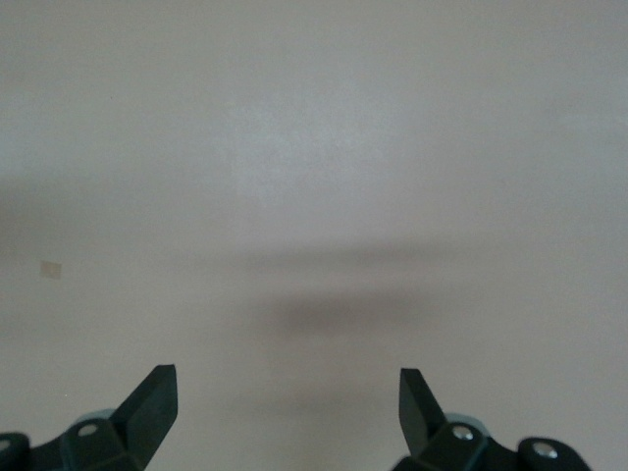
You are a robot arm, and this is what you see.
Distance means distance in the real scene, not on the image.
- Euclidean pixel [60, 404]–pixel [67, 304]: 15.7 cm
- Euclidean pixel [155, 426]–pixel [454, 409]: 54.0 cm
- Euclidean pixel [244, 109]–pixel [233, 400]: 42.1 cm
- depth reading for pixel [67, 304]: 54.7 cm
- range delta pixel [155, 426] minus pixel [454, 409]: -43.1 cm
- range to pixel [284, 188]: 52.6 cm
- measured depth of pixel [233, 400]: 56.2 cm
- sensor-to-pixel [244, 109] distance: 51.4 cm
